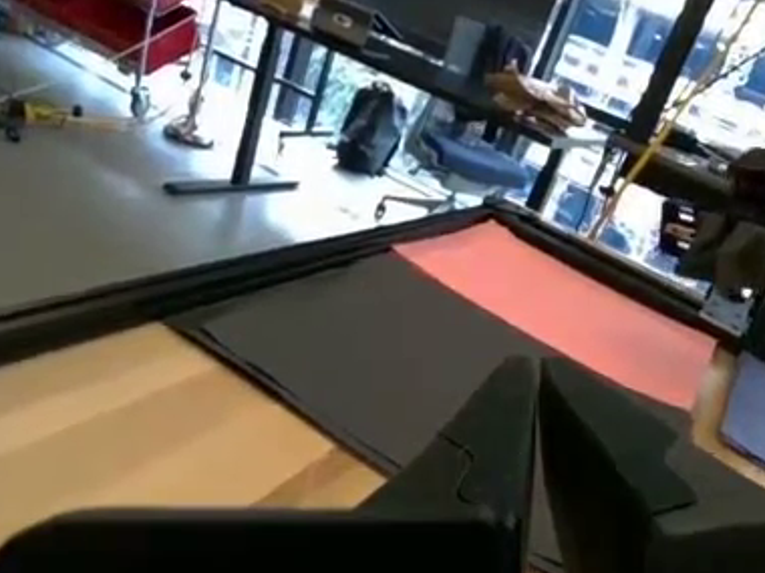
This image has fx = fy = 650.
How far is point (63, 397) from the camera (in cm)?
30.9
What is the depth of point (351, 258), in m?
0.569
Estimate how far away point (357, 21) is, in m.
2.663
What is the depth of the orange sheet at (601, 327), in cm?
65.4
